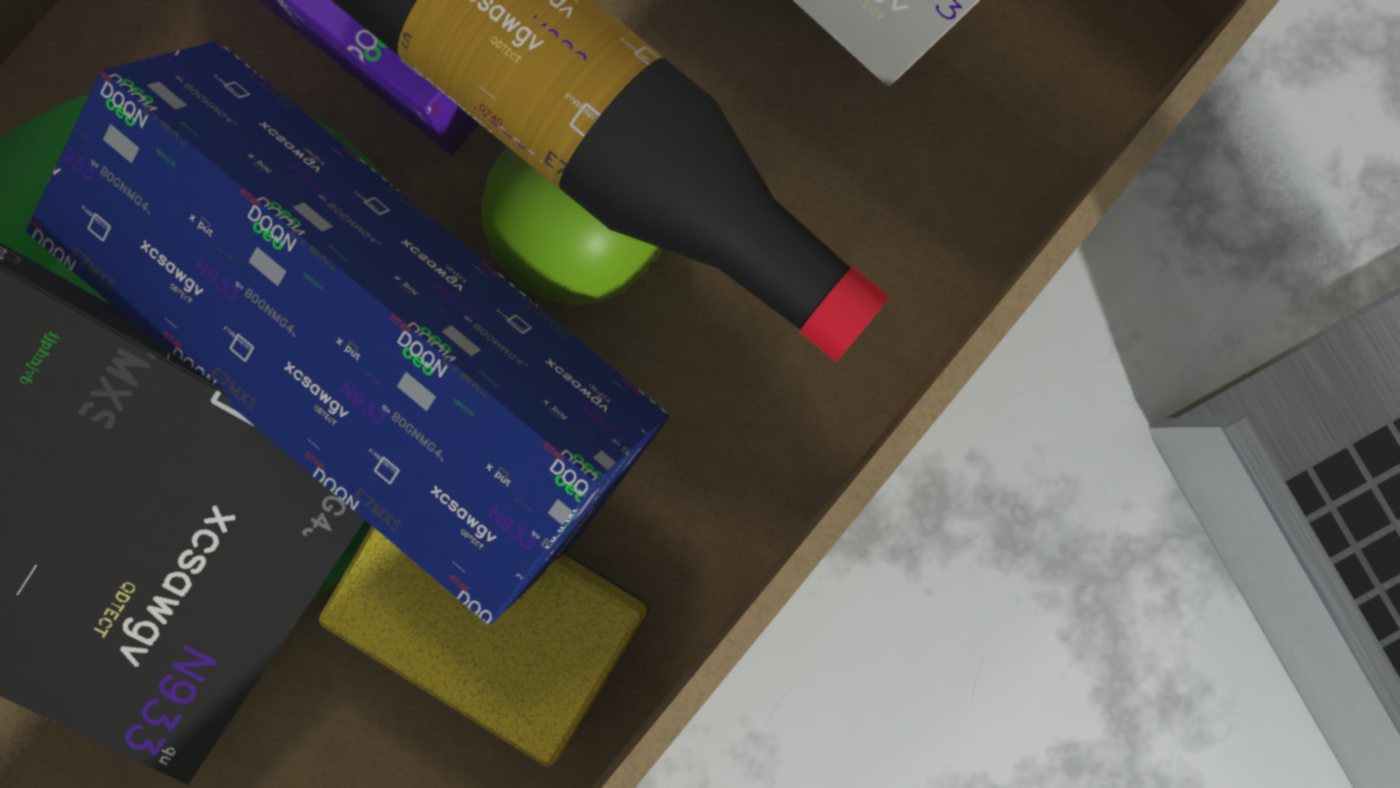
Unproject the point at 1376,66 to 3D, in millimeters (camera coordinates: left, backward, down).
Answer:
(-285, -755, -138)

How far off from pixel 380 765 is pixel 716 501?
172mm

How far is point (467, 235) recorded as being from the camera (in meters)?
0.745

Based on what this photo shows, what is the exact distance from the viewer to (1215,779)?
72.4 cm

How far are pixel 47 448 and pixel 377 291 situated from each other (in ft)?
0.450

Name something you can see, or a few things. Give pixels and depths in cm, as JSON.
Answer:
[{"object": "sponge", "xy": [502, 662], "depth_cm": 68.0}]

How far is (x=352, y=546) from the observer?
0.716 meters

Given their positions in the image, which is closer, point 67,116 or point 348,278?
point 348,278

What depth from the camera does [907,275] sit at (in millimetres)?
743

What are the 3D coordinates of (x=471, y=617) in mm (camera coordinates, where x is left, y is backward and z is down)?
(87, -681, 85)

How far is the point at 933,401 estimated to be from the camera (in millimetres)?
620

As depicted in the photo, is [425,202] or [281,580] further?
[425,202]

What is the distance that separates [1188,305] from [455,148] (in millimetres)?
311

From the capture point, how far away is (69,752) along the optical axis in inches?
28.46

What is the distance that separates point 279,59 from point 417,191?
0.082 m

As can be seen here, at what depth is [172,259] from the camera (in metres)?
0.643

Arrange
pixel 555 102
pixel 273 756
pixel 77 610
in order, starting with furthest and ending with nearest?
pixel 273 756 > pixel 77 610 > pixel 555 102

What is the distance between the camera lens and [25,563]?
65.5cm
